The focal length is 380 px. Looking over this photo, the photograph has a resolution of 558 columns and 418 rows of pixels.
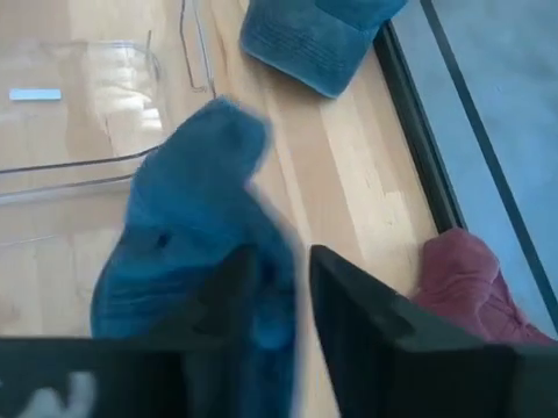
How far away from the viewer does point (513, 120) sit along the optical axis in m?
1.888

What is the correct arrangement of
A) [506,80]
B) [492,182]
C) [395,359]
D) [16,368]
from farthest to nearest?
[506,80], [492,182], [395,359], [16,368]

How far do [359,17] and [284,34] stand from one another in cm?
8.6

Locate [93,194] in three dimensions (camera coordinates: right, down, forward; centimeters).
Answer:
(-15.6, -1.2, 30.4)

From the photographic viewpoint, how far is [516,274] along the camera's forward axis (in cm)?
161.5

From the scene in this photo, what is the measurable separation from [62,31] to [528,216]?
1896 mm

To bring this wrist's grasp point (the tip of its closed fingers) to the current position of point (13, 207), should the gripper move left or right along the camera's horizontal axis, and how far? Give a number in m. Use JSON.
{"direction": "left", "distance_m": 0.209}

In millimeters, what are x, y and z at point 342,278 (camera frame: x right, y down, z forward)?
(14, 15, 85)

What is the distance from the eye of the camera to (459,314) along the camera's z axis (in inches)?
13.37

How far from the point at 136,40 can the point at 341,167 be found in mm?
242

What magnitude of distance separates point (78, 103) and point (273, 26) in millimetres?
204

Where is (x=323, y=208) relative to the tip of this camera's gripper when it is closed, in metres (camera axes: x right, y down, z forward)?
(0.044, -0.019, 0.274)

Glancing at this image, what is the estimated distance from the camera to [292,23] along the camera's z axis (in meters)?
0.380

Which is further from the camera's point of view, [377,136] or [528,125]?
[528,125]

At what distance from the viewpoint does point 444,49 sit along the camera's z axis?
1.875 meters

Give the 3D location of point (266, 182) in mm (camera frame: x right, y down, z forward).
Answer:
(-13, -25, 368)

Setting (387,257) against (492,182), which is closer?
(387,257)

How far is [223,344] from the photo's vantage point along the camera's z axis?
6.4 cm

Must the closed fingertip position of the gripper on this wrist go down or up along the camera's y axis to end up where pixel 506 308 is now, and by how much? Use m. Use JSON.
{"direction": "down", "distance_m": 0.081}

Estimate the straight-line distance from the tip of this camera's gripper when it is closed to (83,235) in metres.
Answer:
0.242

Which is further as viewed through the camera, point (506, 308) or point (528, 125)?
point (528, 125)

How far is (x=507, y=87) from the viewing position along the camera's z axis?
1.951 meters

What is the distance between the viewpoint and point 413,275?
1.313 feet

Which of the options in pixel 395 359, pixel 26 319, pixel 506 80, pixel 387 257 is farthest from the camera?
pixel 506 80

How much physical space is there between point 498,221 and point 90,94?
1721 mm

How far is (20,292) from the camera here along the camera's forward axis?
0.265 m

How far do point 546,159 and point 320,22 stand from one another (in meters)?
1.921
